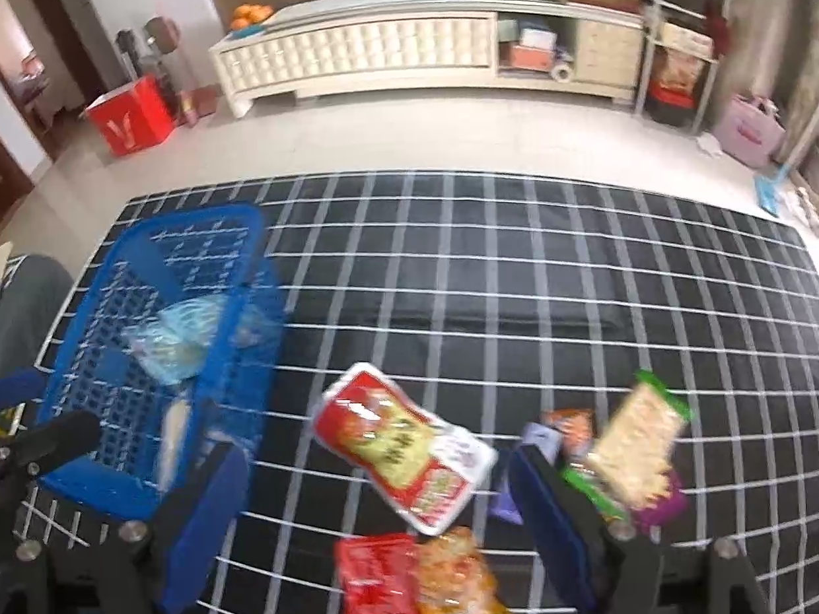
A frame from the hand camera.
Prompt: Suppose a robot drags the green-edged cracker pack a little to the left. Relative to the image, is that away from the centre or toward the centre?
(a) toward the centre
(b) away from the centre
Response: a

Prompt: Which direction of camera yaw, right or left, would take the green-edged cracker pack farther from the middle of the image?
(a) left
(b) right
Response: a

